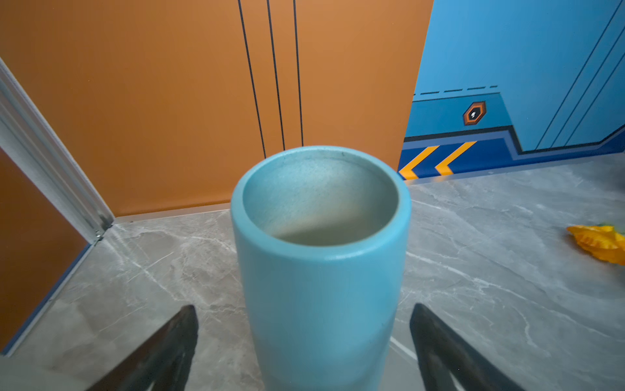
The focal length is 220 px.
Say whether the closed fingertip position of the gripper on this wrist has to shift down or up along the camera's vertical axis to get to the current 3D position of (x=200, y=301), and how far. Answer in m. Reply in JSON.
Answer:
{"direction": "down", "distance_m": 0.082}

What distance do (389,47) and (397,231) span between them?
14.45 inches

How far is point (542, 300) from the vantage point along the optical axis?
0.260 metres

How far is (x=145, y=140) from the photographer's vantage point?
0.373m

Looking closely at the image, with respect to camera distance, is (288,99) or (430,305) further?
(288,99)

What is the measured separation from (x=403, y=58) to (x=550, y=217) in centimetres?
34.2

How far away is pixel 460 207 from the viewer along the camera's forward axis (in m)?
0.389

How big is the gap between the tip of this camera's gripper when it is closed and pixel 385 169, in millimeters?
70

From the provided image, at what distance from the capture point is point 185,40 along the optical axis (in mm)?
304

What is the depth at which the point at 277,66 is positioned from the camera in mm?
338

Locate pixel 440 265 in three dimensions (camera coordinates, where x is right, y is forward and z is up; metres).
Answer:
(0.188, 0.303, -0.096)

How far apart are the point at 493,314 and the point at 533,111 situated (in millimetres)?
418

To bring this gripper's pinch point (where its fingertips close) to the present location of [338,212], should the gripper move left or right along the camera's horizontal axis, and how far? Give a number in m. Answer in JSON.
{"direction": "right", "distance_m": 0.021}

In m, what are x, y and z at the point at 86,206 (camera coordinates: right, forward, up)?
(-0.401, 0.403, -0.025)

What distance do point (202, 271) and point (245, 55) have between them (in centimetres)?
30.1

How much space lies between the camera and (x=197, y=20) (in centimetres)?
29.4

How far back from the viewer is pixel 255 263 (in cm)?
7.3

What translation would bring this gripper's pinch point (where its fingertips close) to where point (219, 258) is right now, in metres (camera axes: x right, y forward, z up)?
(-0.129, 0.240, -0.044)

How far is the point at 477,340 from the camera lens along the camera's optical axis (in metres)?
0.233

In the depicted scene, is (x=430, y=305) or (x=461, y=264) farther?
(x=461, y=264)

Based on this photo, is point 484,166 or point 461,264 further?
point 484,166

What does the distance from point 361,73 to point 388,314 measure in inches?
14.10

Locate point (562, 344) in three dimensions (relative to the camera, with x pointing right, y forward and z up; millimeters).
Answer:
(267, 227, -148)

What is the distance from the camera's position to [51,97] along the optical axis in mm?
321

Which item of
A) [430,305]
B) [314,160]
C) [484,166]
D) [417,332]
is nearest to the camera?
[417,332]

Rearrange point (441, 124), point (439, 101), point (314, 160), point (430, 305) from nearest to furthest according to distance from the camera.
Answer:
1. point (314, 160)
2. point (430, 305)
3. point (439, 101)
4. point (441, 124)

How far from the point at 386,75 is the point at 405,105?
0.066 meters
